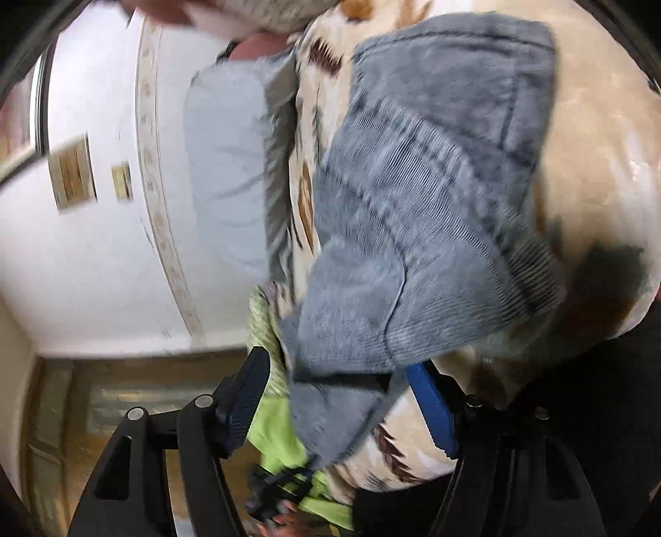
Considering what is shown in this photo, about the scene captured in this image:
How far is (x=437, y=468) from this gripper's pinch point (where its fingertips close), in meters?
0.141

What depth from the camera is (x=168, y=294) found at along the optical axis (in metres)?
1.159

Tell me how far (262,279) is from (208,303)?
76.2 centimetres

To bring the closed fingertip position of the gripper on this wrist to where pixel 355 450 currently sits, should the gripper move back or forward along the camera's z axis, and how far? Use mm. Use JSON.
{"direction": "forward", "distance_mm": 153}

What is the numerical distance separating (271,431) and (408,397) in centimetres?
69.1

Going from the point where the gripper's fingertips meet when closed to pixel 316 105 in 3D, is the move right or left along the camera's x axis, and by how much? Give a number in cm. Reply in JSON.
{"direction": "left", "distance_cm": 2.8}

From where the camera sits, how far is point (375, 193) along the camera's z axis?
0.445ft

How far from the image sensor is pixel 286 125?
0.477 m

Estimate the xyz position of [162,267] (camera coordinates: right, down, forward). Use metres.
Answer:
(-0.853, -0.076, 1.048)

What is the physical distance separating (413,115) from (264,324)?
955 millimetres

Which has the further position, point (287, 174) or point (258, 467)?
point (287, 174)

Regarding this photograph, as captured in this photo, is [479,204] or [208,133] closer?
[479,204]

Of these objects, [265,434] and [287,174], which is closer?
[287,174]

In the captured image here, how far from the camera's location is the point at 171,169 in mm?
778

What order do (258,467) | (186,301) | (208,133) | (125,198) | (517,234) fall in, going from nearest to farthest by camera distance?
(517,234) < (258,467) < (208,133) < (125,198) < (186,301)

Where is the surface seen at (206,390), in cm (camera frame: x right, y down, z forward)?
(-71.0, 59.1, 119.0)

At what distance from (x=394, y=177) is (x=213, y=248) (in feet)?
2.495

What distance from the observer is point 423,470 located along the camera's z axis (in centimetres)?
17.0

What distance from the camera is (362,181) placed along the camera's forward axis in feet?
0.463

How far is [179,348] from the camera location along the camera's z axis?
52.20 inches

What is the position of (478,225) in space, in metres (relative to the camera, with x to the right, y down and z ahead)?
(0.057, -0.023, 0.088)

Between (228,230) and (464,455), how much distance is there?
727mm

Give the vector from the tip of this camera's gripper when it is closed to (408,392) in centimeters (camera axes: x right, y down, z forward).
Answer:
(5.2, 4.2, 3.6)

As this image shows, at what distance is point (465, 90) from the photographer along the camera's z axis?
0.076 meters

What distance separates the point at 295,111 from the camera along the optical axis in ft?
1.538

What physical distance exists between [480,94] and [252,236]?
2.049ft

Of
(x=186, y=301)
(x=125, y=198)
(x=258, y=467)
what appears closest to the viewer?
(x=258, y=467)
